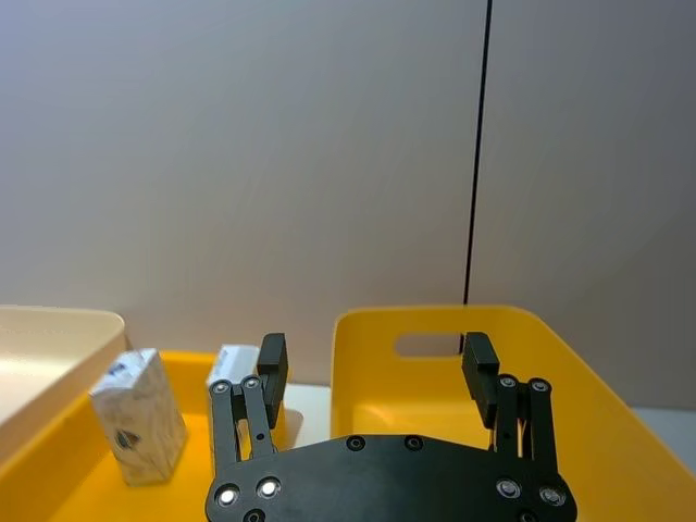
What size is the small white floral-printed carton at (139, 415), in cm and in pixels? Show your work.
True size ≈ 11.3 cm
Edges: (118, 358), (163, 480)
Size in pixels = √((163 − 118)² + (480 − 358)²) = 130 px
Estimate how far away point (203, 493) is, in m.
0.363
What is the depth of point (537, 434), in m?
0.135
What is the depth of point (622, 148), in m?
0.380
